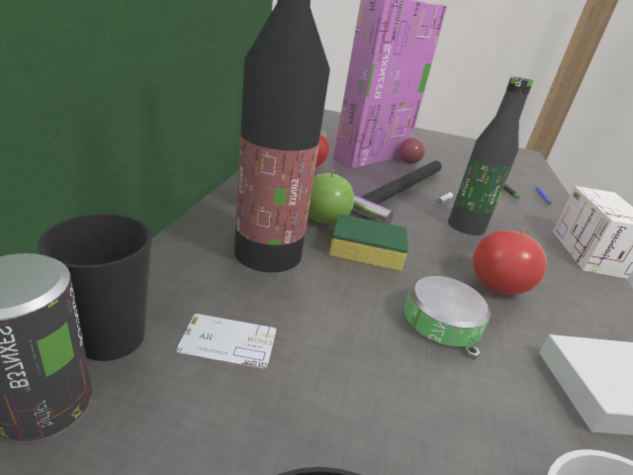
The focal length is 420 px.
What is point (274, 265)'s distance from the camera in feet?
1.646

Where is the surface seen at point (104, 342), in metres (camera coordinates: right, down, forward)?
(-0.179, 0.088, 0.343)

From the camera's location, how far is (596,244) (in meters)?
0.604

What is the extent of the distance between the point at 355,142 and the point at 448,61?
2177 mm

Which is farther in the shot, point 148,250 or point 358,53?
point 358,53

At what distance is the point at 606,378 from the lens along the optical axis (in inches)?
15.68

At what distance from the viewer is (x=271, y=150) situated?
42.8 cm

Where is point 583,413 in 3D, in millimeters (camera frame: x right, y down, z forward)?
(238, 157, 387)

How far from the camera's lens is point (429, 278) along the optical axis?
48.3cm

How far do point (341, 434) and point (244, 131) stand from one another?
0.997ft

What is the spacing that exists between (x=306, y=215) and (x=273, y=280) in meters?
0.087

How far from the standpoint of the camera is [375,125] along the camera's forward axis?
2.756ft

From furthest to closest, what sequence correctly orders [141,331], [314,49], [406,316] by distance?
1. [406,316]
2. [314,49]
3. [141,331]

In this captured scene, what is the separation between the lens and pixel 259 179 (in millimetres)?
446

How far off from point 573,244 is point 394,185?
11.36 inches

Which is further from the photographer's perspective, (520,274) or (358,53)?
(358,53)

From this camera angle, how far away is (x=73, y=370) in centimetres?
28.4
